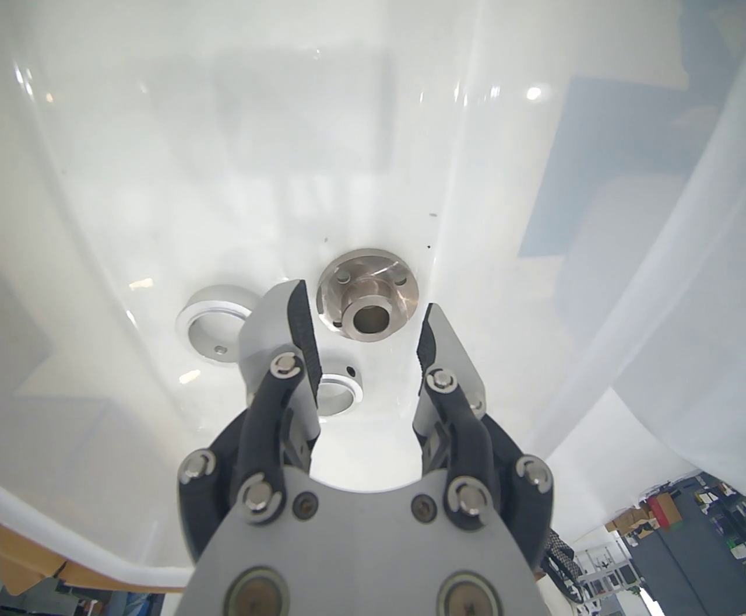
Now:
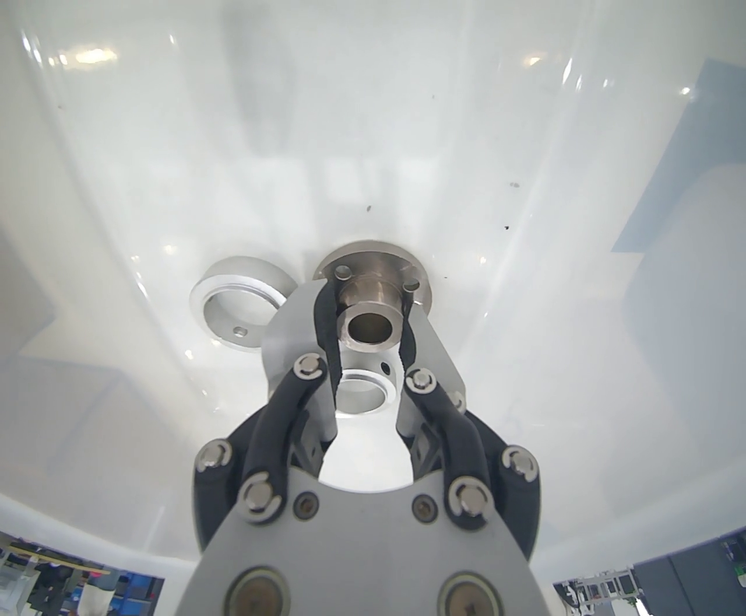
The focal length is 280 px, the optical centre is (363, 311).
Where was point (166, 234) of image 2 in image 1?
[153, 270]
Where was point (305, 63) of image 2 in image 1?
[259, 134]
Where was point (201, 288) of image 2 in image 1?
[185, 314]
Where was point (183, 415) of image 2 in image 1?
[171, 439]
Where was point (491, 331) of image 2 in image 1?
hidden
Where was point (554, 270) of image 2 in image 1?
[477, 272]
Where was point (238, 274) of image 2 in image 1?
[218, 298]
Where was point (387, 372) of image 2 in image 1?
[352, 375]
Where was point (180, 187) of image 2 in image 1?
[164, 230]
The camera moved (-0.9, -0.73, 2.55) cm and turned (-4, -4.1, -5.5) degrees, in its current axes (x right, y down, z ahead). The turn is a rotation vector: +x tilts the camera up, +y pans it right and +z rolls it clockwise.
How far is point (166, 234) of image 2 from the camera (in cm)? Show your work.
Same point in image 1: (153, 270)
Lens distortion: too large to triangulate
Estimated depth ≈ 11.6 cm
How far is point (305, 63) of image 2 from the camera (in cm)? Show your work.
Same point in image 1: (259, 134)
Lens distortion: too large to triangulate
Estimated depth ≈ 7.9 cm
